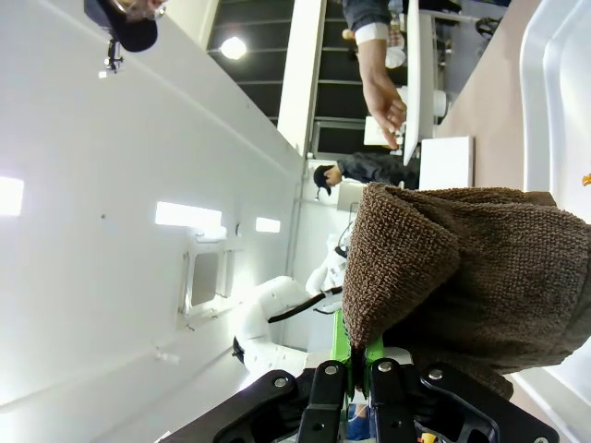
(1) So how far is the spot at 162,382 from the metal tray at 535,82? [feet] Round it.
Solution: That's roughly 10 ft.
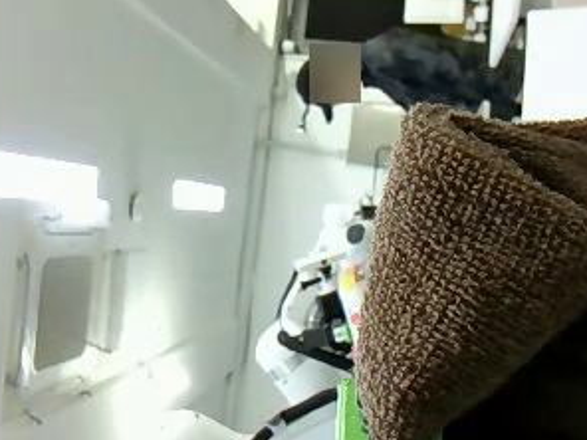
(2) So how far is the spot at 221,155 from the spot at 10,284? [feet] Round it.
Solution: That's roughly 8 ft.
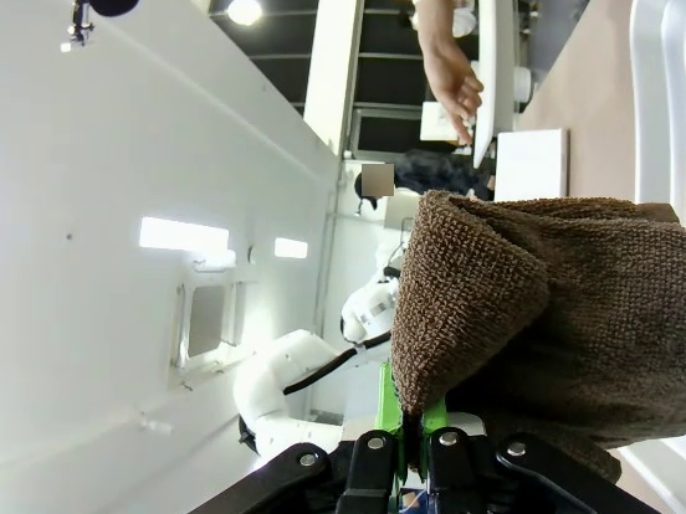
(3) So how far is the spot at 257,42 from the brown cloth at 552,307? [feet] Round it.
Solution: That's roughly 20 ft.
